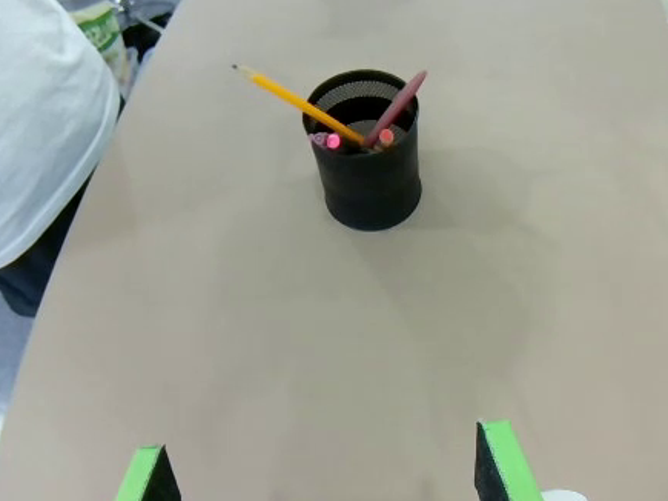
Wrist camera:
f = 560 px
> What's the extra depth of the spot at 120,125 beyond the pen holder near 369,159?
0.195m
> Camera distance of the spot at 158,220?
0.495m
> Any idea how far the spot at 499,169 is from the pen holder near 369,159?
0.153m
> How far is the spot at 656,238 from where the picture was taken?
0.414m
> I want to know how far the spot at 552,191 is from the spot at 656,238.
0.099m
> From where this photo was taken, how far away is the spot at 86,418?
0.414m
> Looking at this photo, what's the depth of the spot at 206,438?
0.393m
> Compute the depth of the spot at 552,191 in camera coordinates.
0.449m
